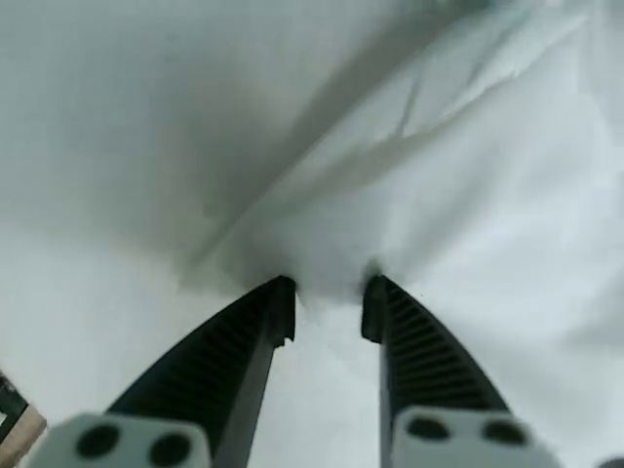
What distance separates the spot at [180, 192] from the camera, in m? From where the picture was taken, the spot at [180, 192] is about 0.114 meters away.
Please give distance of the spot at [99, 200] from the spot at [300, 397]. [m] Measured in 3D, the distance from the spot at [99, 200] to the spot at [300, 397] is 0.088 meters.
How much larger is the depth of the spot at [300, 397] than that of the spot at [589, 34], in m? The offset in depth of the spot at [300, 397] relative to the spot at [589, 34] is 0.051 meters.
Length of the straight line joining the spot at [589, 34] and the spot at [180, 192], in m? As the crow flies, the spot at [589, 34] to the spot at [180, 192] is 0.103 meters.
Measure the straight-line distance from the spot at [429, 379] to the spot at [409, 443]. [m] Measured point to point, the spot at [429, 379] and the spot at [409, 443] are 0.021 meters apart.
